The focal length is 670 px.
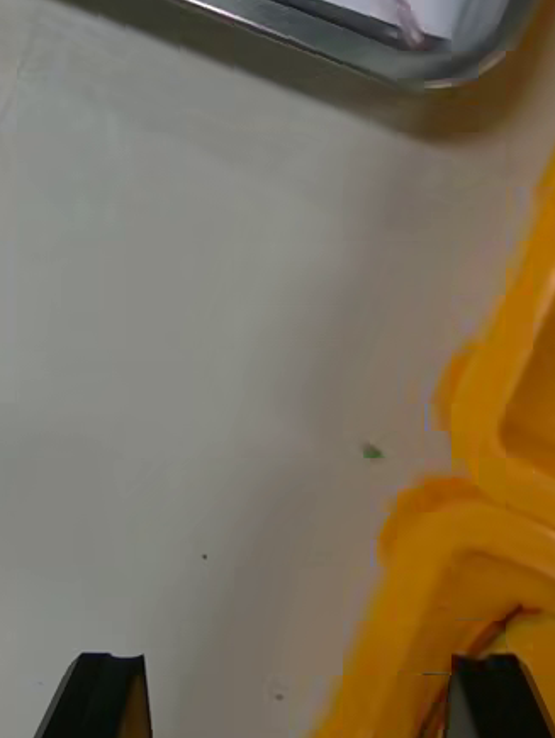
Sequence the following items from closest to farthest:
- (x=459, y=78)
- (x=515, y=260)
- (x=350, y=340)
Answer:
(x=515, y=260) < (x=459, y=78) < (x=350, y=340)

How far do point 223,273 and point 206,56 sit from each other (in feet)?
0.286

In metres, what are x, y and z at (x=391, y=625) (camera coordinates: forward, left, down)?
(0.209, -0.035, 0.080)

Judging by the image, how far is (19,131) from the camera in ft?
0.891

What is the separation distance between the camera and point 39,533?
0.930 ft

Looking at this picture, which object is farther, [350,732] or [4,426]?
[4,426]

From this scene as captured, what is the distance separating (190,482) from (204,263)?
0.293 ft

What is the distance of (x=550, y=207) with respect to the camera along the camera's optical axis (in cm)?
19.6

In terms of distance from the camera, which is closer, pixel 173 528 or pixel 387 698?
pixel 387 698

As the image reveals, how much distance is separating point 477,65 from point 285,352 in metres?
0.129

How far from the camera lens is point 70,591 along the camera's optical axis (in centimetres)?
28.4

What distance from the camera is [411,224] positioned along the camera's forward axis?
264 millimetres

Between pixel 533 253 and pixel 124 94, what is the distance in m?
0.173

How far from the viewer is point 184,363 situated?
0.897 feet

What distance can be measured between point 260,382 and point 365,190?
8.7 centimetres

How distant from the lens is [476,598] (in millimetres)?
272

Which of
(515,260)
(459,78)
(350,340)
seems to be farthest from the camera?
(350,340)

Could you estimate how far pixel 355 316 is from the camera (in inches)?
10.50

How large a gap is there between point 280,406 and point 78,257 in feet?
0.334

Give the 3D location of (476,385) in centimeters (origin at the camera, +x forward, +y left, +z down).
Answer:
(20.1, -6.0, 0.5)

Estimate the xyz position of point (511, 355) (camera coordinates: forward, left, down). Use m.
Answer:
(0.200, -0.071, -0.004)

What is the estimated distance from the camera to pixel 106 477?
0.280 metres

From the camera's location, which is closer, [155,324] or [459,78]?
[459,78]
